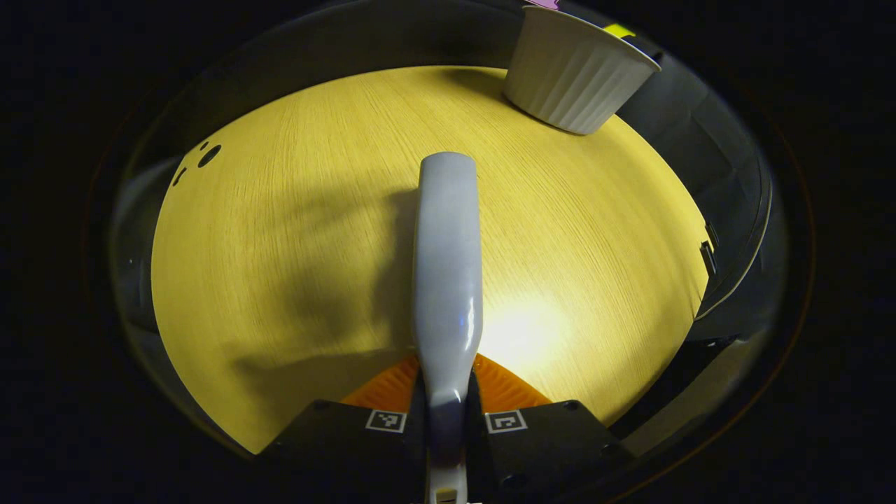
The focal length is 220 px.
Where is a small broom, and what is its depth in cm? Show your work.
Position in the image: (449, 267)
Opposite edges: (414, 327), (482, 327)
Size in pixels = 482 − 414 = 68 px
Real size ≈ 2.8 cm
Distance = focal length × real size / size in pixels = 220 × 2.8 / 68 = 9.1 cm
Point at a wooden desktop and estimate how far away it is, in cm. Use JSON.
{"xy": [279, 244], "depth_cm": 13.0}
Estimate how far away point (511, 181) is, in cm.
17.1
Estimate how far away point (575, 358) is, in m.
0.133
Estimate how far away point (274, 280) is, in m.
0.122
